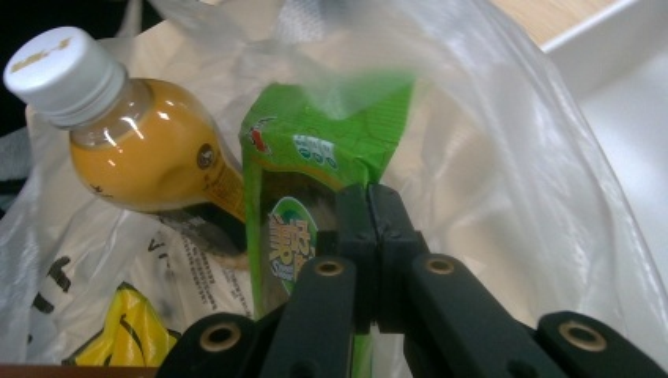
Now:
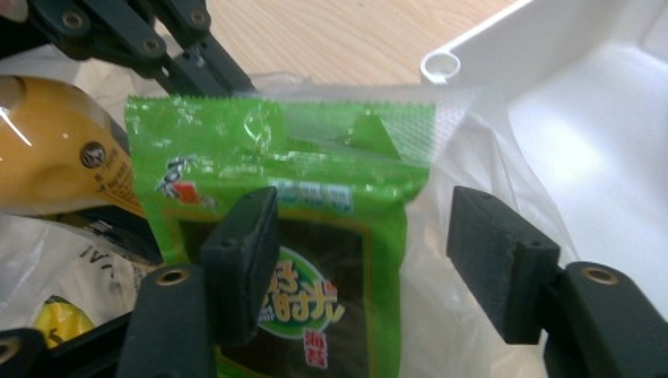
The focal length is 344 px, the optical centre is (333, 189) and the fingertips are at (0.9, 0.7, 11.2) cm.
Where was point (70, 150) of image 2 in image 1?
[190, 152]
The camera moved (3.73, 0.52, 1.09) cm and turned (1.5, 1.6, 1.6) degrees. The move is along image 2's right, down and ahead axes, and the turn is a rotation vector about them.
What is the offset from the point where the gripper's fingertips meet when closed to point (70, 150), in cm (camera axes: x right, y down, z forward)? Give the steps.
Match in image 1: (190, 152)
Lens distortion: small
Corrected for the turn = (190, 152) rotated by (-1.5, -1.6, -1.6) degrees = (178, 165)
Parallax in x = 178 - 70 = 108 px
Pixels from centre = 178 - 333 = -155 px
Depth = (focal length * move right - pixels from centre * move ahead) / parallax = (344 * 3.73 - (-155) * 1.09) / 108 = (1283.12 - (-168.95)) / 108 = 1452.07 / 108 = 13.4 cm
Right of the camera ≈ -10.4 cm
Down from the camera ≈ -1.5 cm
Offset = (right, down, depth) - fingertips = (-10.4, -1.5, 13.4) - (0.9, 0.7, 11.2) = (-11.3, -2.2, 2.2) cm
Between the fingers? no
